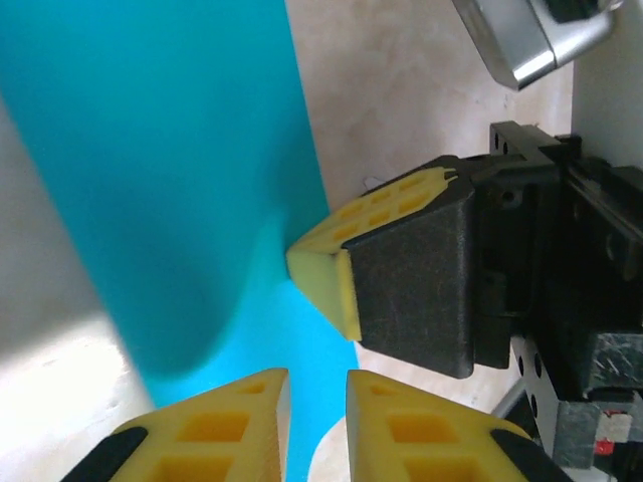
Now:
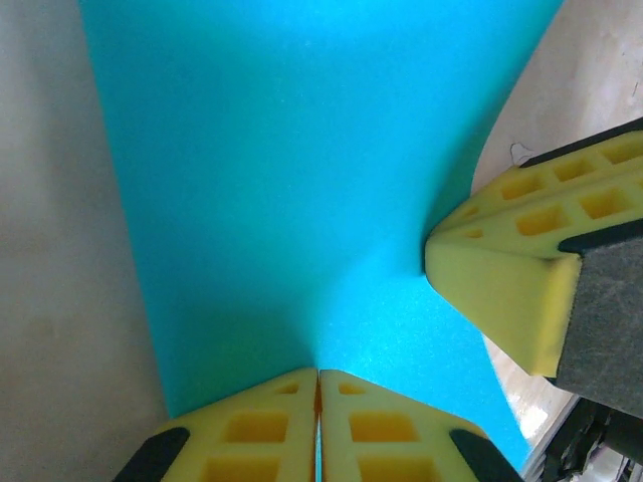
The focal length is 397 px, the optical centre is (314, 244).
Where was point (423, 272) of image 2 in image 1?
[289, 276]
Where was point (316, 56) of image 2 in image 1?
[164, 137]
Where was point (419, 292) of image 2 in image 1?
[287, 291]
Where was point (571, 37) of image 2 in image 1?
[410, 96]
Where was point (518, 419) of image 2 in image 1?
hidden
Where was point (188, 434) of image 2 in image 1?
on the gripper
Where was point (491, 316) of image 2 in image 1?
[317, 303]
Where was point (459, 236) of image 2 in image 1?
[298, 247]
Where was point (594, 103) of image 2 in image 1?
[453, 141]
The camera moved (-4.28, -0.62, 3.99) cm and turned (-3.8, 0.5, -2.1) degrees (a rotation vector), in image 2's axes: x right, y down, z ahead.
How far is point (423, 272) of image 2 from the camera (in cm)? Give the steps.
In image 1: (289, 276)
Lens distortion: small
Without the rotation = (289, 276) rotated by (3.8, -0.5, 2.1) degrees = (285, 249)
Disparity in x = 285 − 423 = -138 px
Pixels from centre = 285 − 314 = -29 px
Depth = (focal length × move right − pixels from centre × move ahead) / disparity = (397 × (-4.28) − (-29) × 3.99) / (-138) = (-1699.16 − (-115.71)) / (-138) = -1583.45 / (-138) = 11.5 cm
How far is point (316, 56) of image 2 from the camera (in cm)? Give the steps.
In image 1: (164, 137)
Lens distortion: small
Without the rotation = (164, 137) rotated by (3.8, -0.5, 2.1) degrees = (161, 102)
Disparity in x = 161 − 316 = -155 px
Pixels from centre = 161 − 314 = -153 px
Depth = (focal length × move right − pixels from centre × move ahead) / disparity = (397 × (-4.28) − (-153) × 3.99) / (-155) = (-1699.16 − (-610.47)) / (-155) = -1088.69 / (-155) = 7.0 cm
